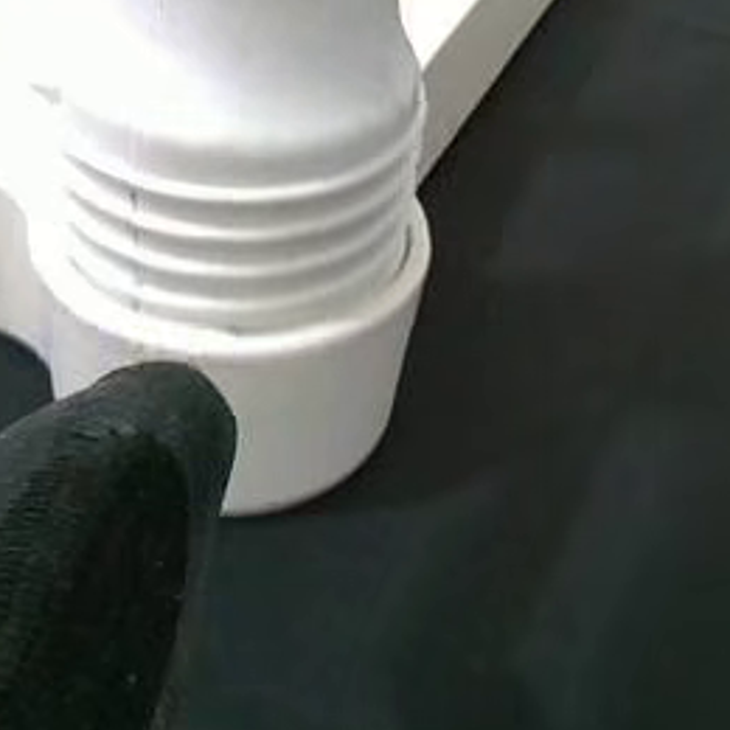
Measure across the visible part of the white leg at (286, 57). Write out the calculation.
True span ≈ 4.4 cm
Edge pixels: (82, 55), (413, 59)
Span in the image = √((413 - 82)² + (59 - 55)²) = 331 px
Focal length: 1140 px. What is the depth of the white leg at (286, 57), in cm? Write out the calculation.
Distance = focal length · true span / span in the image = 1140 · 4.4 / 331 = 15.2 cm
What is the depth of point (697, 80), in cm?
34.4
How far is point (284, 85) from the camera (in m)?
0.145
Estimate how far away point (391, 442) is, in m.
0.211
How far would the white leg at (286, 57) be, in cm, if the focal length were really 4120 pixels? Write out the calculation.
Distance = focal length · true span / span in the image = 4120 · 4.4 / 331 = 54.8 cm
